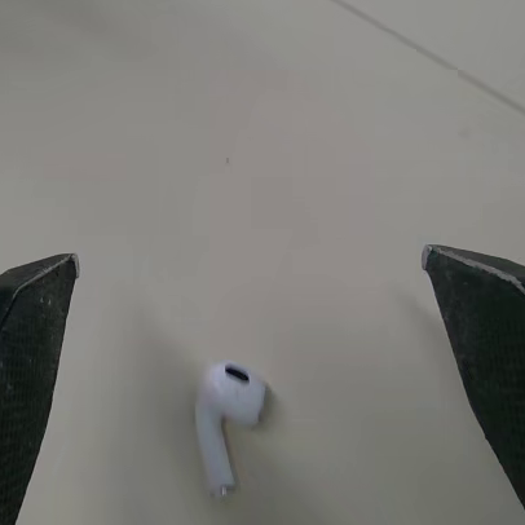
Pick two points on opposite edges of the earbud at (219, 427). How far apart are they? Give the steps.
True span ≈ 2.6 cm
Endpoints: (204, 469), (243, 367)
Span in the image = √((243 - 204)² + (469 - 367)²) = 109 px
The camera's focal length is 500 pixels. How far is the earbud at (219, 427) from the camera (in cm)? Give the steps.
Depth = focal length × true span / span in the image = 500 × 2.6 / 109 = 11.9 cm
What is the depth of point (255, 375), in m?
0.133
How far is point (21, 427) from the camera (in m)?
0.072
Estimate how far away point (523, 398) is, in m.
0.071
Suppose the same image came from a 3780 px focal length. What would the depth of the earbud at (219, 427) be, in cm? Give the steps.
Depth = focal length × true span / span in the image = 3780 × 2.6 / 109 = 90.2 cm
